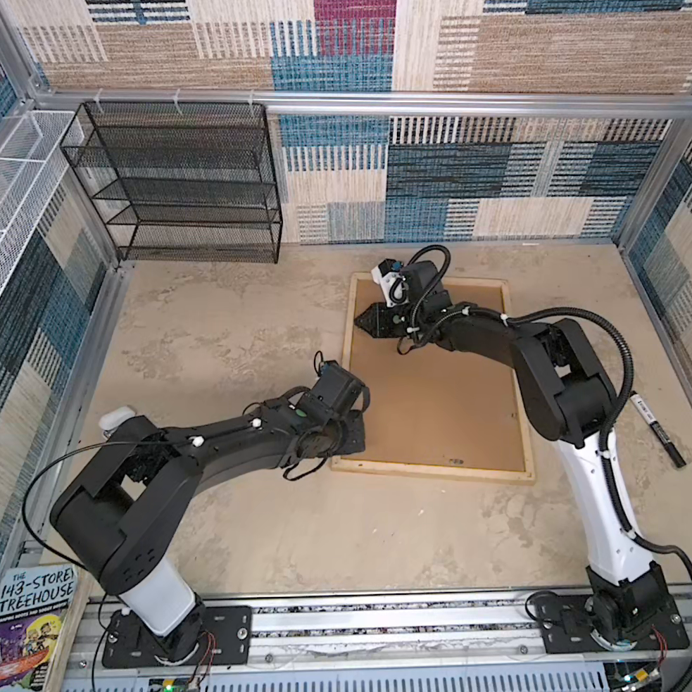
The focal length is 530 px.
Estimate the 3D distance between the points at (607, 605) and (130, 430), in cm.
60.5
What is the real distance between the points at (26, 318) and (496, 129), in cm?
94.4
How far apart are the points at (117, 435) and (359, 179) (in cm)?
78.9
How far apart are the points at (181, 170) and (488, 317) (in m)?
0.712
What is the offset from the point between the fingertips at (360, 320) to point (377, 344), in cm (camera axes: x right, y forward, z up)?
3.0, -8.1, -4.1
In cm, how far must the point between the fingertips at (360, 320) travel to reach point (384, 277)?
11.6
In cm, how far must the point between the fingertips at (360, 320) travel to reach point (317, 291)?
13.6
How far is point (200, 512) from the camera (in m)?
0.863
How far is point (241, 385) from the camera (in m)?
1.009
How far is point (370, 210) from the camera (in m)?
1.211
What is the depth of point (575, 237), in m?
1.276
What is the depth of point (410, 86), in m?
0.979
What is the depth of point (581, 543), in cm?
83.5
